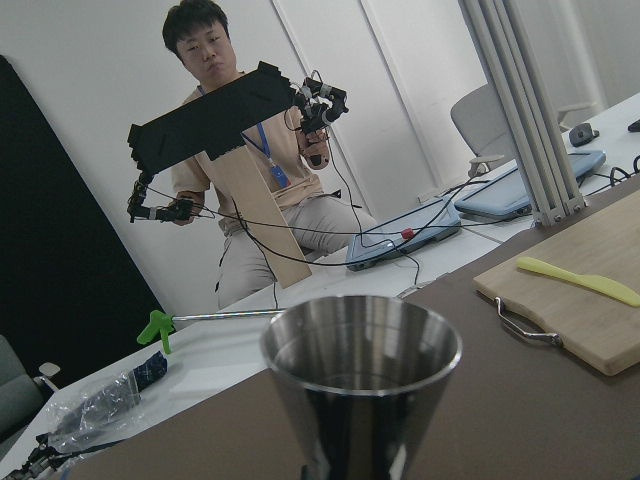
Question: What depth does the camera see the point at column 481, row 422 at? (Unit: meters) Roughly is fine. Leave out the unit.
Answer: 0.4

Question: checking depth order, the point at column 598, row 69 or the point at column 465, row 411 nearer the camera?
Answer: point at column 465, row 411

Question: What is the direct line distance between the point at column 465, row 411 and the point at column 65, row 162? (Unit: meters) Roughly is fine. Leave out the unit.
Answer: 2.3

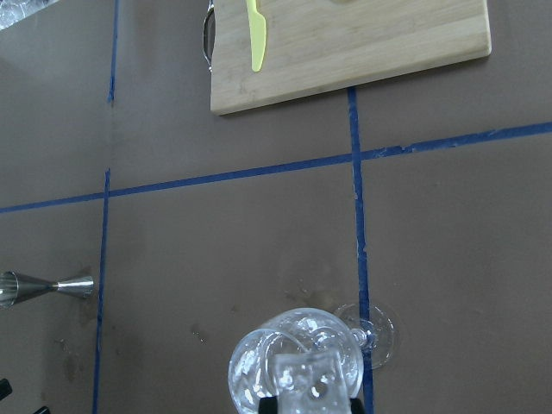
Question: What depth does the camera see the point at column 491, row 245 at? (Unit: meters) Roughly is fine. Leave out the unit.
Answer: 0.4

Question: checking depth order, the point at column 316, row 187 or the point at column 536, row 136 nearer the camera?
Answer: point at column 536, row 136

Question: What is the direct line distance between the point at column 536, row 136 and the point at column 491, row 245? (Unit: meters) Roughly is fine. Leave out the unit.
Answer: 0.1

